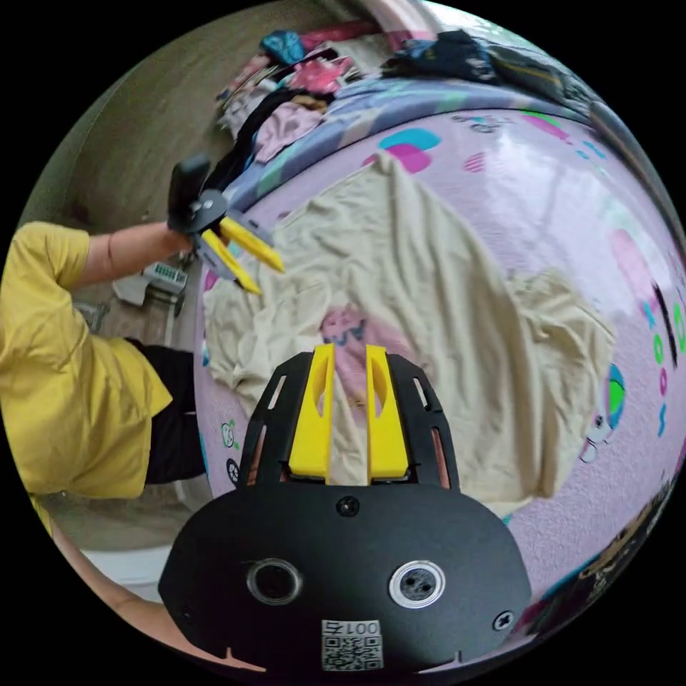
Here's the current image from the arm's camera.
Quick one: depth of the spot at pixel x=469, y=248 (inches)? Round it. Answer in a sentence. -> The spot at pixel x=469, y=248 appears at a camera distance of 9 inches.
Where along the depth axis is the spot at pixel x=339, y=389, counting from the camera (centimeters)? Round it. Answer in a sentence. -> Measured from the camera, the spot at pixel x=339, y=389 is 28 centimeters away.
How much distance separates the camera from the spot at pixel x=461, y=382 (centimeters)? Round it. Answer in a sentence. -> The spot at pixel x=461, y=382 sits 21 centimeters from the camera.
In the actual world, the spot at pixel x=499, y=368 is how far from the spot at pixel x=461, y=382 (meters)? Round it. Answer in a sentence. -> The Euclidean distance from the spot at pixel x=499, y=368 to the spot at pixel x=461, y=382 measures 0.05 meters.
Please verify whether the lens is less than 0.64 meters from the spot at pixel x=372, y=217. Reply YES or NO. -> YES.
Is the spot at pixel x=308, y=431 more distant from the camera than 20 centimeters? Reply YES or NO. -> NO.
